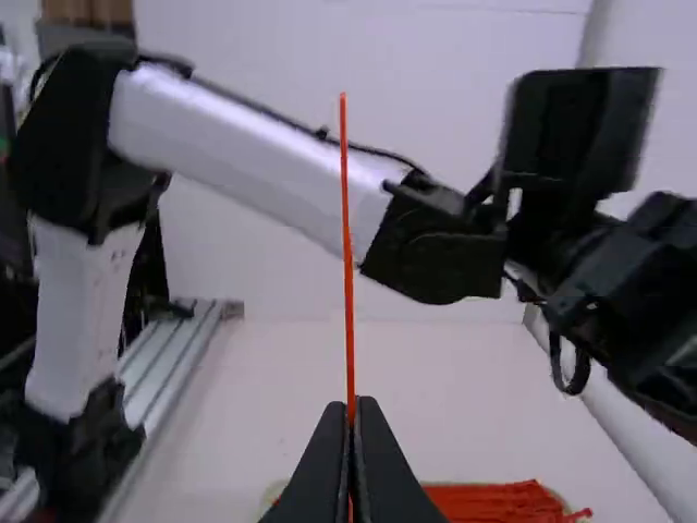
**Question:** what is distance of the point at column 82, row 385 to the camera
Give it in cm.
**Answer:** 36.6 cm

**Question:** Find out if the point at column 614, row 371 is farther than 26 cm from the camera
**Answer:** no

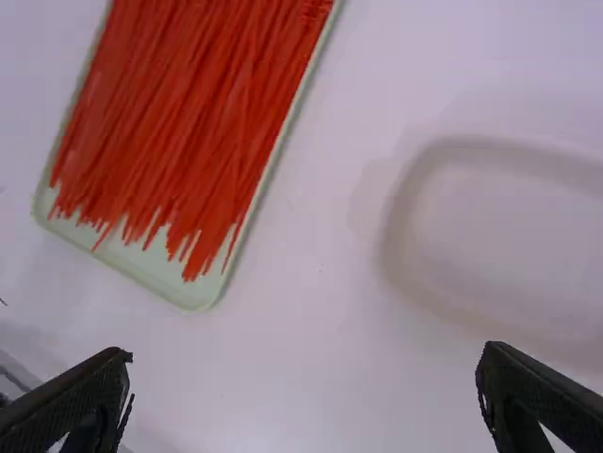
**Question:** what is distance of the point at column 444, row 410 to the camera
Give it in cm.
**Answer:** 28.1 cm

**Question:** Find out if the point at column 148, row 83 is farther than 30 cm from the camera
**Answer:** yes

